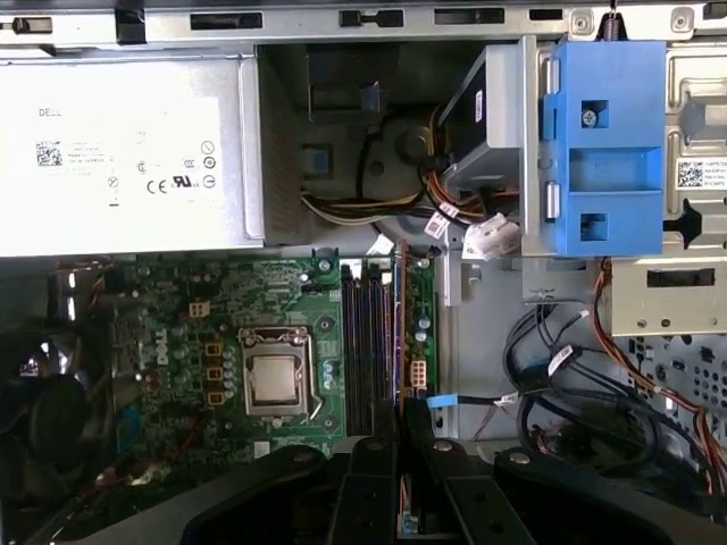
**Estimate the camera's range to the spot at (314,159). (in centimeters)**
33.1 centimeters.

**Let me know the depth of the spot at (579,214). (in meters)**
0.174 meters.

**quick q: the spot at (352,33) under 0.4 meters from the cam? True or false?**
True.

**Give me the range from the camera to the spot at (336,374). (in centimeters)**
33.5 centimeters.

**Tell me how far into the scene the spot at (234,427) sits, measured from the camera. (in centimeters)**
33.7 centimeters.

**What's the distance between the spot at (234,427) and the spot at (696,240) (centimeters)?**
30.9 centimeters.

